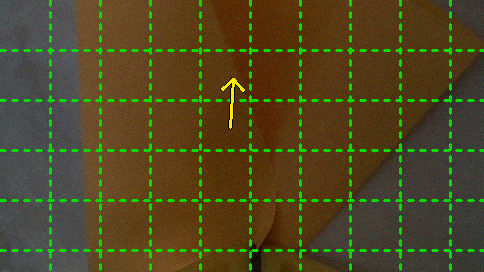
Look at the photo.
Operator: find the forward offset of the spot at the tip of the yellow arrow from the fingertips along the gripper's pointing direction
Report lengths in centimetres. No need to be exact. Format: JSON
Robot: {"value_cm": 1}
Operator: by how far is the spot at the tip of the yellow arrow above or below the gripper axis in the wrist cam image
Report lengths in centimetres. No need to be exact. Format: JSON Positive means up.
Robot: {"up_cm": 4}
